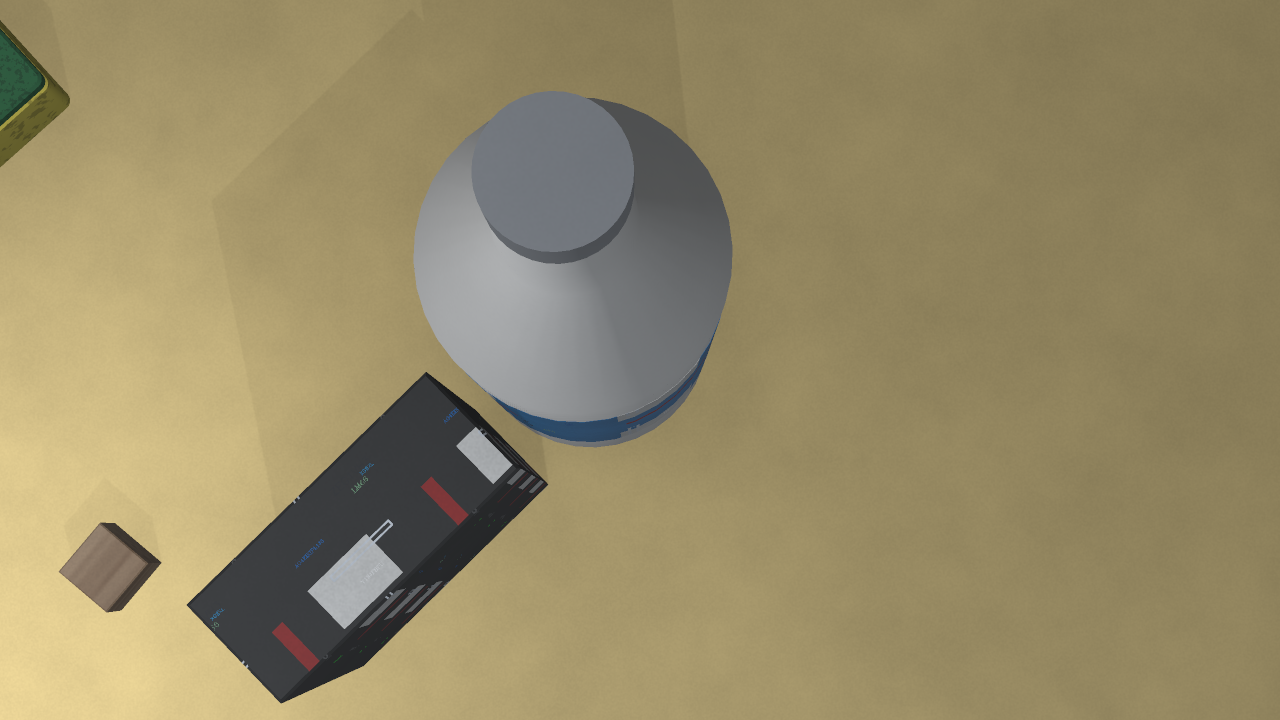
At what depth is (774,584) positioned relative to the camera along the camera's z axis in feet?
2.248

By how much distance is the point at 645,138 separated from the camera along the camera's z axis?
490mm

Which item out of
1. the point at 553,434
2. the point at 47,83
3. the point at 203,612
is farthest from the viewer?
the point at 47,83

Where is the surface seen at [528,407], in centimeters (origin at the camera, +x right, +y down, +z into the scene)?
(-2.6, 1.1, 50.4)

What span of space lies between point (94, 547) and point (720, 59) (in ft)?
0.834

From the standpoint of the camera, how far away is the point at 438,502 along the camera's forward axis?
0.530 metres

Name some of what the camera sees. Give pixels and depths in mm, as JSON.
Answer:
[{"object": "bottle", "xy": [575, 266], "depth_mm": 418}, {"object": "box", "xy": [368, 542], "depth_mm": 529}]

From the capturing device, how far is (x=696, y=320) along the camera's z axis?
495mm

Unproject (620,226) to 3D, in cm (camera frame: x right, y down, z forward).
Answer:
(-0.4, -2.5, 40.4)

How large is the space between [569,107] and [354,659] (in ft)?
0.886

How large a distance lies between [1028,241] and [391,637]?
242 millimetres

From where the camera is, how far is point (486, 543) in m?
0.676

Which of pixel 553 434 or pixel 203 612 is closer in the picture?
pixel 203 612

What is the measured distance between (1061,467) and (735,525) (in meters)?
0.107

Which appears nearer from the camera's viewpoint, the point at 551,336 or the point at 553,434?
the point at 551,336

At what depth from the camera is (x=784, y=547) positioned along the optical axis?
2.252 ft

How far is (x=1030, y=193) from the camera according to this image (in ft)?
2.283

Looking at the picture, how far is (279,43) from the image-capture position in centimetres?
70.0
